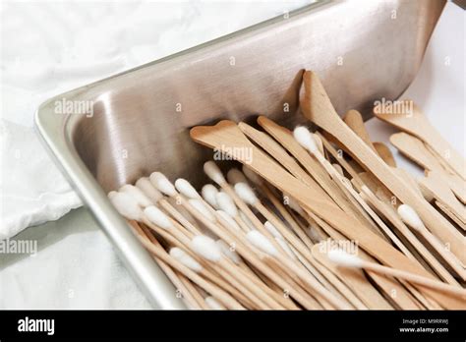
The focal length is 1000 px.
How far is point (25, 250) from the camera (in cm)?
43.7
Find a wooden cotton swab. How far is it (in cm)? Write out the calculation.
Position in the image: (249, 255)
Opposite edges: (180, 198), (315, 308)
Apparent size = sqrt((315 - 180)**2 + (308 - 198)**2) = 174 px
Physical size ~ 6.7 cm
Distance = focal length * physical size / apparent size = 1000 * 6.7 / 174 = 38.5 cm
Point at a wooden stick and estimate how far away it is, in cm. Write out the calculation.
Position in the image: (304, 195)
Opposite edges: (198, 126), (457, 305)
Apparent size = sqrt((457 - 198)**2 + (305 - 126)**2) = 315 px
Physical size ~ 13.3 cm
Distance = focal length * physical size / apparent size = 1000 * 13.3 / 315 = 42.2 cm
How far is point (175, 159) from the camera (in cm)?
44.7
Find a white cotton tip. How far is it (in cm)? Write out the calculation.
Position in the image: (344, 258)
Opposite edges: (327, 253), (362, 264)
Apparent size = sqrt((362 - 327)**2 + (264 - 253)**2) = 37 px
Physical size ~ 1.4 cm
Distance = focal length * physical size / apparent size = 1000 * 1.4 / 37 = 37.8 cm
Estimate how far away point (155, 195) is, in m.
0.424
